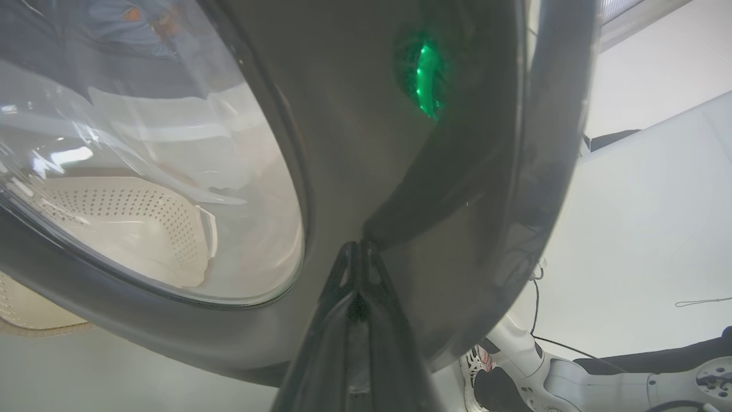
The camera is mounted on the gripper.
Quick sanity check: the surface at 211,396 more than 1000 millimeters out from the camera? No
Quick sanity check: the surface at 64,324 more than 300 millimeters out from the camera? Yes
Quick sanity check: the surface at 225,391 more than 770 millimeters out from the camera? No
